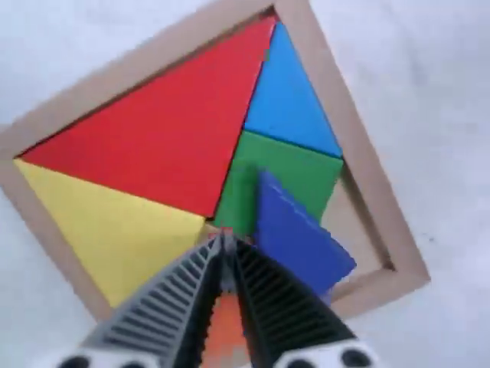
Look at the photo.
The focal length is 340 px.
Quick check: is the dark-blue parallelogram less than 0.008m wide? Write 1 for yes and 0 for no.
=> 0
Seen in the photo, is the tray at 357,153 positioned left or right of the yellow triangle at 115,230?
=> right
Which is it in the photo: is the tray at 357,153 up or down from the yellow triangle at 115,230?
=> up
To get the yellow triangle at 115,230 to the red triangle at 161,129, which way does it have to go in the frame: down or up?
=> up
